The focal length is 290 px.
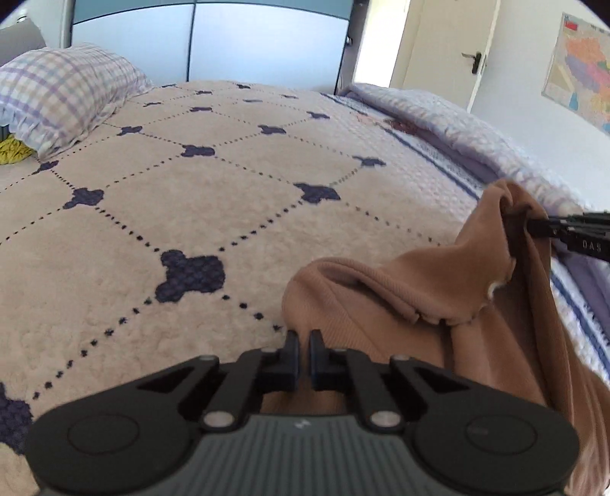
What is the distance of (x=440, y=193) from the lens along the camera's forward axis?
1.450 ft

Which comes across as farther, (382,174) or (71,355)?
(382,174)

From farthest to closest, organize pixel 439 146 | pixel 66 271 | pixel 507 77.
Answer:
pixel 507 77 → pixel 439 146 → pixel 66 271

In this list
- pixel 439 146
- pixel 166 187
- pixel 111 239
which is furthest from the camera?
pixel 439 146

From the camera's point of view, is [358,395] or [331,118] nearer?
[358,395]

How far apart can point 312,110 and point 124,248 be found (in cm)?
68.3

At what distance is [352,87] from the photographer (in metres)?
1.04

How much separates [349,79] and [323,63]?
0.658ft

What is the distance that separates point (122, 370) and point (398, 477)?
6.84 inches

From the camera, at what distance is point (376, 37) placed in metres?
1.84

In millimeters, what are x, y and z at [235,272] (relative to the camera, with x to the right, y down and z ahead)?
(-54, 4, 228)

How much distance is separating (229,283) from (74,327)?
0.13 meters

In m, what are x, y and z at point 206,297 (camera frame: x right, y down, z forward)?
(-0.072, 0.021, 0.204)

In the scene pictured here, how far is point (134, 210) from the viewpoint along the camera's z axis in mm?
272

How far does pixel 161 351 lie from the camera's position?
16.5cm

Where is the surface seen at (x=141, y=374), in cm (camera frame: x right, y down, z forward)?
(-10.1, 6.7, 15.0)

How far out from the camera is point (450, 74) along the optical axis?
152.0 centimetres

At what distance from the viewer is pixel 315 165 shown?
1.417 ft

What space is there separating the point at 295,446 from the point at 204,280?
0.18 metres

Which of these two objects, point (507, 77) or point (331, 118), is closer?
point (331, 118)

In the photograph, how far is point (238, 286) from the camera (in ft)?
0.71

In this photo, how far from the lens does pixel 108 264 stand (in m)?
0.21

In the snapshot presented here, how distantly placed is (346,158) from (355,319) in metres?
0.39
